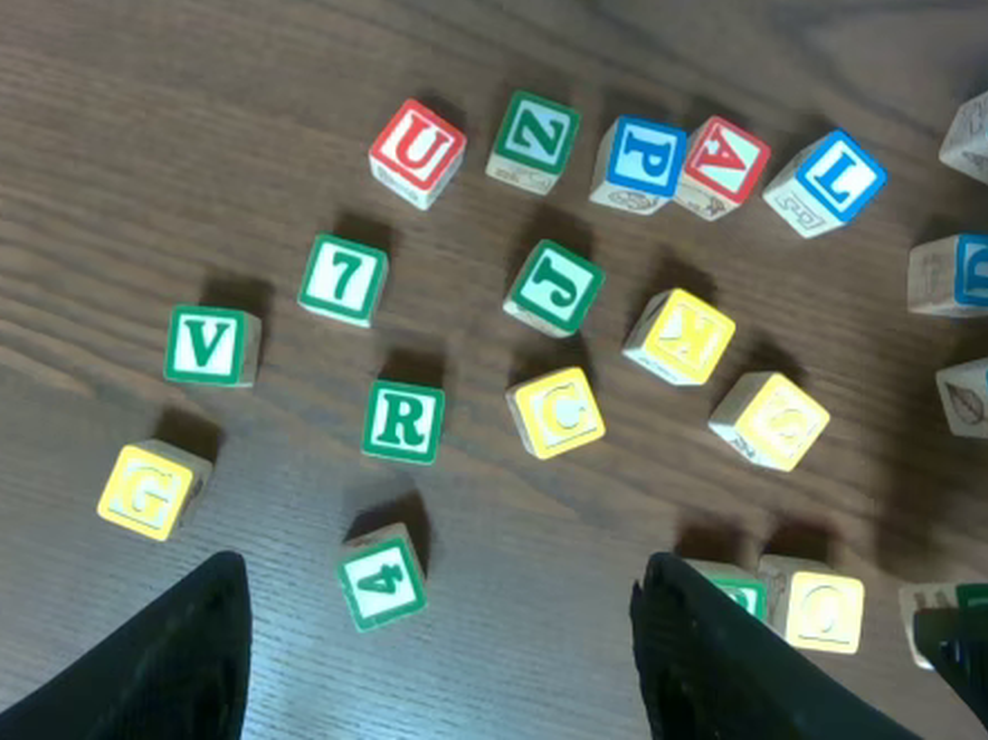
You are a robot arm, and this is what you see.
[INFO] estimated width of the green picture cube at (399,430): 3 cm.
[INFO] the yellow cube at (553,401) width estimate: 3 cm.
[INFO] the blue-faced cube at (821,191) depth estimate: 30 cm.
